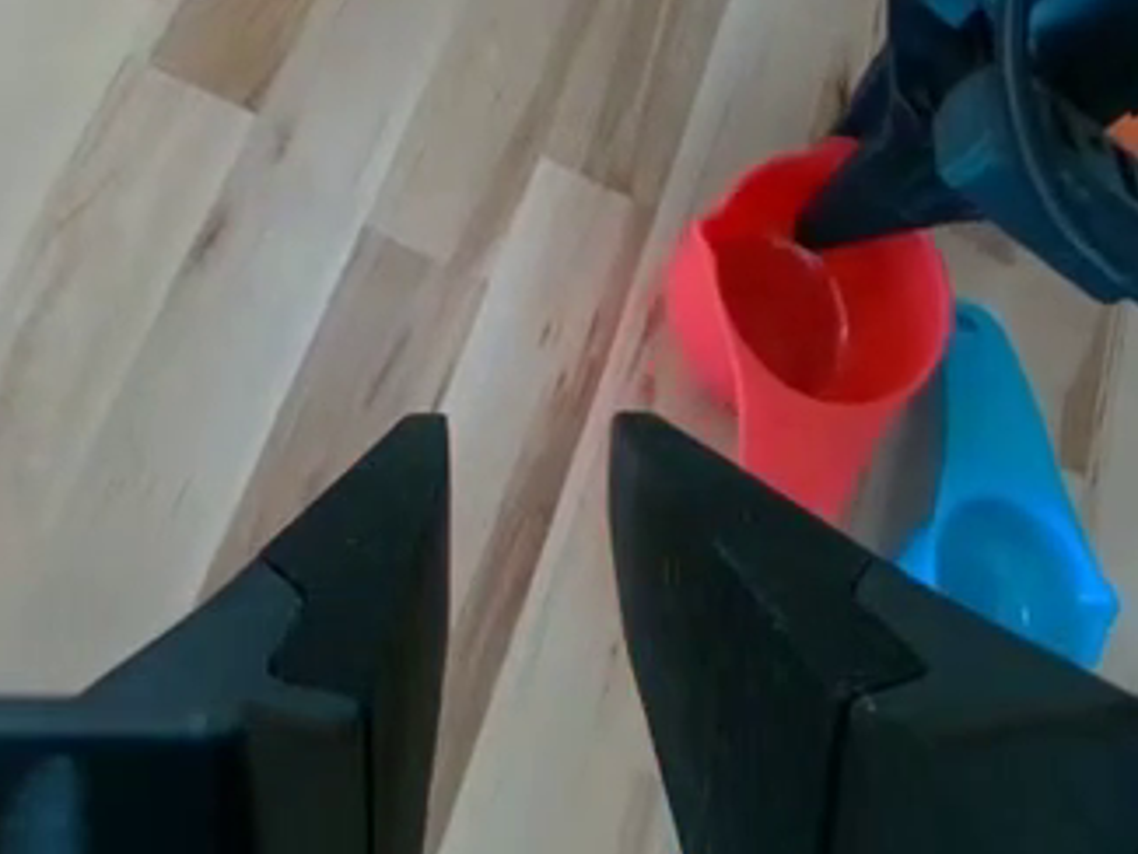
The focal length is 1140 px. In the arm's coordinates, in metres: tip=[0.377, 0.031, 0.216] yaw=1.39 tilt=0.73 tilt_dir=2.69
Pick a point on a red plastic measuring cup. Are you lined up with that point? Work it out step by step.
Red plastic measuring cup: pixel (817, 330)
Where the gripper would land if lowered straight down: (290, 615)
Offset right in the image ≈ 0.163 m
Offset up in the image ≈ 0.088 m
Image right, in the arm's axes = (cos(yaw), sin(yaw)) = (cos(1.39), sin(1.39)) = (0.180, 0.984)
Image up, in the arm's axes = (-sin(yaw), cos(yaw)) = (-0.984, 0.180)
Move = offset right · image right + offset up · image up = 0.163 · (0.180, 0.984) + 0.088 · (-0.984, 0.180) = (-0.057, 0.176) m
New position = tip + move = (0.377, 0.031) + (-0.057, 0.176) = (0.320, 0.207) m
Length of the move = √((-0.057)² + 0.176²) = 0.185 m
Lined up (within 0.02 m)? 0.185 ≥ 0.02, so no
